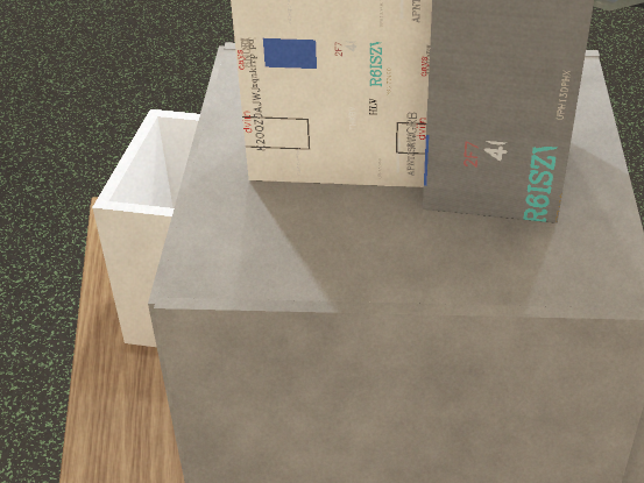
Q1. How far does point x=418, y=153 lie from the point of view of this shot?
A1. ~0.52 m.

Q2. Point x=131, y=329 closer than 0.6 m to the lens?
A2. Nope.

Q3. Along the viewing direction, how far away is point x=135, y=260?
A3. ~1.19 m.

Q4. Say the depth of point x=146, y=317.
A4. ~1.25 m.

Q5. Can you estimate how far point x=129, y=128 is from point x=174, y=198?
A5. ~1.51 m.

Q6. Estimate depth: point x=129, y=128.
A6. ~2.82 m.

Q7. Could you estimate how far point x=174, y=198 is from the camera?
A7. ~1.37 m.

